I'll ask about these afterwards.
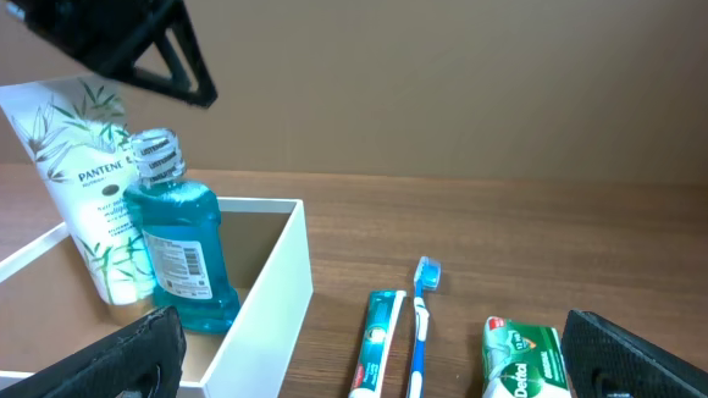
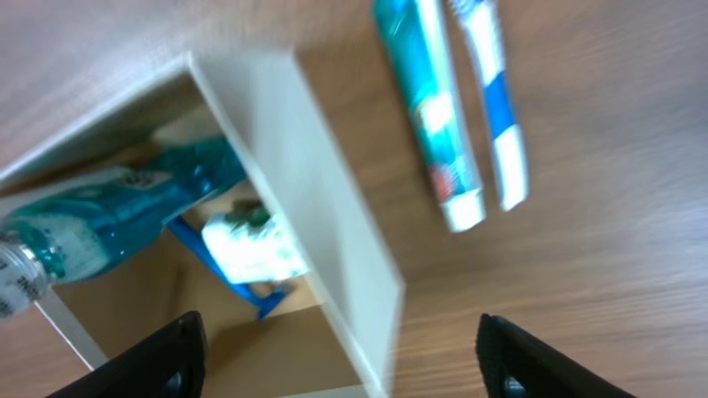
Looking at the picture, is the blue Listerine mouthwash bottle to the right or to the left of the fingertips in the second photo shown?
left
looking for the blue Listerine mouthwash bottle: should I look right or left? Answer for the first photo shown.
left
